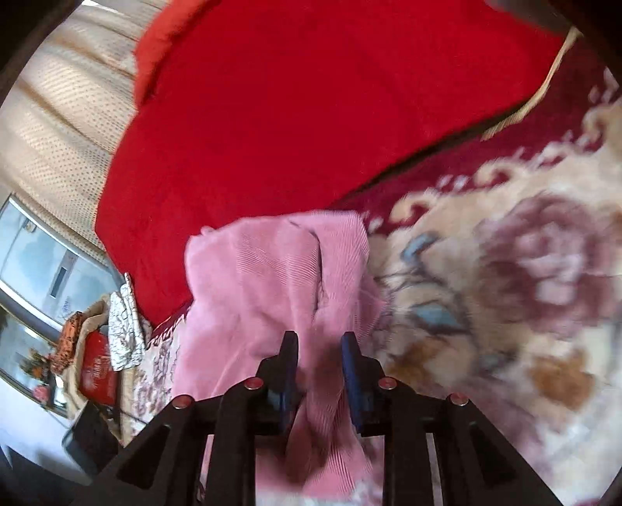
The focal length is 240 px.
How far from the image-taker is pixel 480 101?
19.5 centimetres

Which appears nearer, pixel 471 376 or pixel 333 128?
pixel 471 376

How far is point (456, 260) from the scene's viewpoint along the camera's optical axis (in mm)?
171

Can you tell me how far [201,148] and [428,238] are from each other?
1.404 feet

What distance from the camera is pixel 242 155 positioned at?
0.36 meters

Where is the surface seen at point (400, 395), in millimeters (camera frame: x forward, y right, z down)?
(72, 30, 42)

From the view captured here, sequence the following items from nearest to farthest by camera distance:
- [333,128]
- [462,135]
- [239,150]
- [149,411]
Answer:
[462,135], [333,128], [239,150], [149,411]

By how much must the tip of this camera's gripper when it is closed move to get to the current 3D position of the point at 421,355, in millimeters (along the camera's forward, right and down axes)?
(28, 77, 24)

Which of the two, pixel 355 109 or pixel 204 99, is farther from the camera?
pixel 204 99

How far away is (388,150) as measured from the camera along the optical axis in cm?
27.4

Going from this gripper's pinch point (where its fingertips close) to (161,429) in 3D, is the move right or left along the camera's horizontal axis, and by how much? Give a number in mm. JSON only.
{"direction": "left", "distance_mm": 50}

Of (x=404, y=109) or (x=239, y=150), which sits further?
(x=239, y=150)

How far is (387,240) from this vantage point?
23.3 cm

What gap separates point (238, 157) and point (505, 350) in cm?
43.9

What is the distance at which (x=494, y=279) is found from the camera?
141 mm

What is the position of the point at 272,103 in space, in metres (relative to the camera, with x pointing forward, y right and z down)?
(0.299, -0.067, -0.266)

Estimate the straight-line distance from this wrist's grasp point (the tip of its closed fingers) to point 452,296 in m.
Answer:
0.11

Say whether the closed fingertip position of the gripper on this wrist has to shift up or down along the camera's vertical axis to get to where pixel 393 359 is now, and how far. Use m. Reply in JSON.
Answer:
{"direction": "down", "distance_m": 0.029}

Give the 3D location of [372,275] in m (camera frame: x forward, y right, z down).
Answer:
(0.222, 0.054, 0.002)

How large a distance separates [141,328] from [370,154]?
908 mm

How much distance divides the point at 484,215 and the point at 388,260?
0.337ft

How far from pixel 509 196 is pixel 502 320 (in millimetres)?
120

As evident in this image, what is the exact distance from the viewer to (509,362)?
4.24 inches

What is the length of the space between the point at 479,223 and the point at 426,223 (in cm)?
5.4

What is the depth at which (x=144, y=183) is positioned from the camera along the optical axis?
1.542ft

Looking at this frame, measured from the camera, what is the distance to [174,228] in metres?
0.49

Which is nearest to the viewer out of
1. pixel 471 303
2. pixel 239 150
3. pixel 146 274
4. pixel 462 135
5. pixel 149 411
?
pixel 471 303
